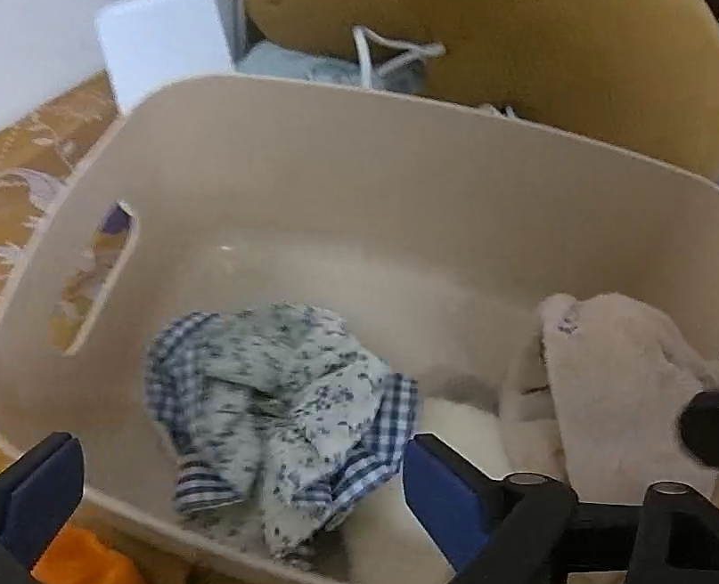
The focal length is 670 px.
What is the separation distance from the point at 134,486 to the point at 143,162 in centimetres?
15.1

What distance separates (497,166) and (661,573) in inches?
9.99

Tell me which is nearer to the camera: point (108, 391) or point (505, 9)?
point (108, 391)

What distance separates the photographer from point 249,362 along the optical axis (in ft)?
0.949

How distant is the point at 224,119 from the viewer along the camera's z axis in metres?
0.308

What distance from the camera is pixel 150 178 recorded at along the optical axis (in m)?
0.302

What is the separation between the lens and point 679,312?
12.41 inches

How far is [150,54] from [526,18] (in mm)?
245

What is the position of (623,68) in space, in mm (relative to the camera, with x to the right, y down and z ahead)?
(187, -151, 419)

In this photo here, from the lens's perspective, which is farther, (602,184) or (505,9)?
(505,9)

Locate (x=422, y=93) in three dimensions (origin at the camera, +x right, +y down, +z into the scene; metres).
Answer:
(0.049, -0.145, 0.477)

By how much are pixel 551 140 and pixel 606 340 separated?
0.102 m

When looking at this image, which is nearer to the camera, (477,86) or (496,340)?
(496,340)

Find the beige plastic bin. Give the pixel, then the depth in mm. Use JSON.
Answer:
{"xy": [425, 158], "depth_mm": 312}

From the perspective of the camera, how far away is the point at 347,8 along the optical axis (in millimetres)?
436

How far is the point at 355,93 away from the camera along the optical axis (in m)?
0.293

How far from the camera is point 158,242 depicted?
32.3cm

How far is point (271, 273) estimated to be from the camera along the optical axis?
0.364m
